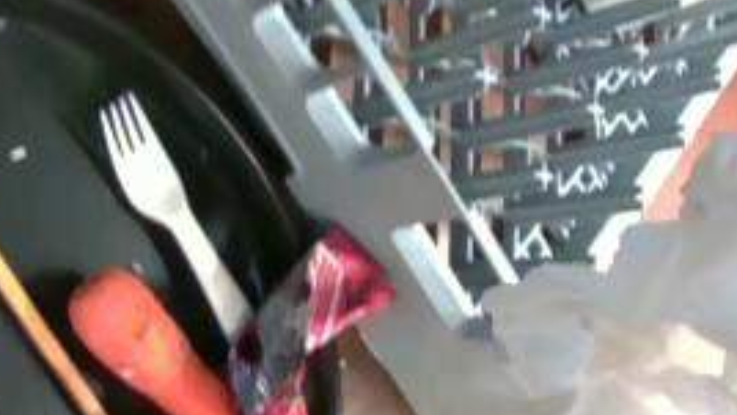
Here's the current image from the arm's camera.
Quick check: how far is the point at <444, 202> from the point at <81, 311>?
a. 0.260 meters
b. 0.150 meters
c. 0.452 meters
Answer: b
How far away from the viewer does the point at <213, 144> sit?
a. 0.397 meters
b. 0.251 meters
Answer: a
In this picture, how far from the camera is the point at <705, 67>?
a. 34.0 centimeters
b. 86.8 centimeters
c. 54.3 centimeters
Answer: c
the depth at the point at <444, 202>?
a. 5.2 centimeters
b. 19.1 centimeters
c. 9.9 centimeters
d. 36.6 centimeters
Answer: d
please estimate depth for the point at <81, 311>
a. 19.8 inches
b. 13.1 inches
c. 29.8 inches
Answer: b
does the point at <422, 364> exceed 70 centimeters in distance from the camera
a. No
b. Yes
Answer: a
